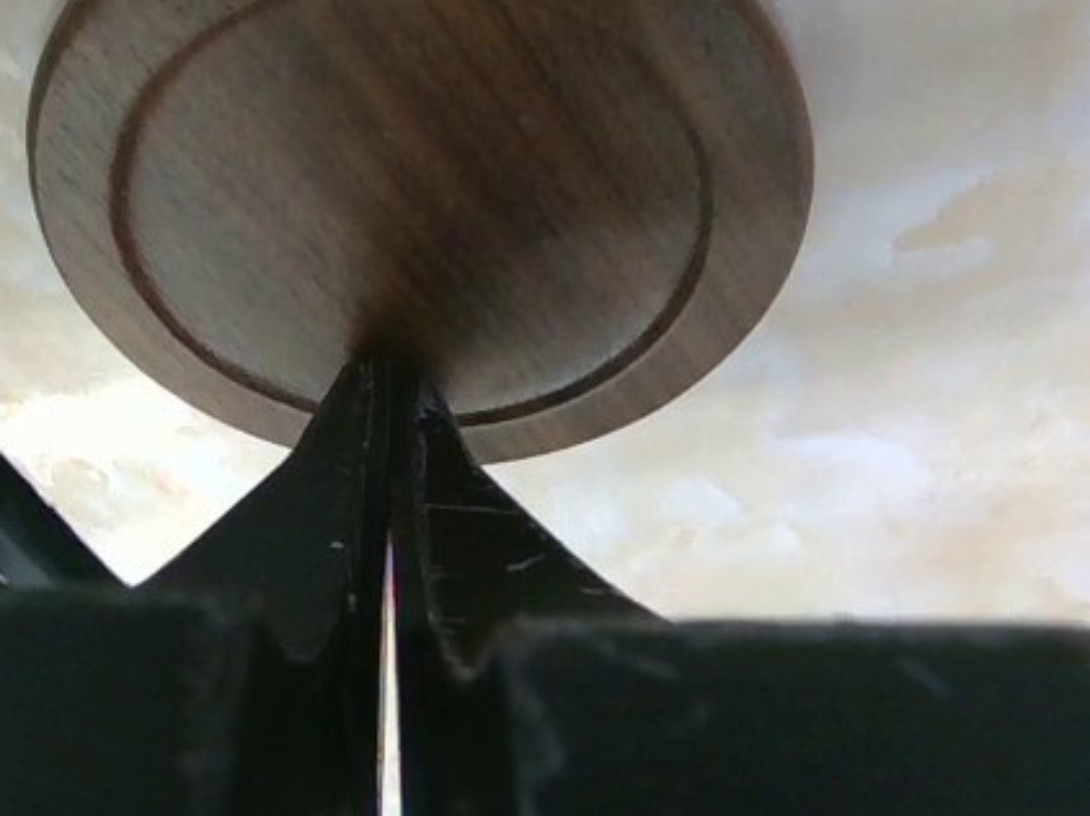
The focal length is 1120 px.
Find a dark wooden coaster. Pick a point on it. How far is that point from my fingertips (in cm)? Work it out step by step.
Where the fingertips would meet: at (385, 396), depth ≈ 14.9 cm
Dark wooden coaster: at (424, 120), depth ≈ 12.1 cm
Ahead = object depth - fingertip depth = 12.1 - 14.9 = -2.8 cm
Right of the fingertips ≈ 0.4 cm
Down from the fingertips ≈ -3.3 cm
Straight-line distance = √(ahead² + right² + down²) = √((-2.8)² + 0.4² + (-3.3)²) = 4.3 cm
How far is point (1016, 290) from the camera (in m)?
0.139
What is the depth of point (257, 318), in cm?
14.2
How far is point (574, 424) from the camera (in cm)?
15.2
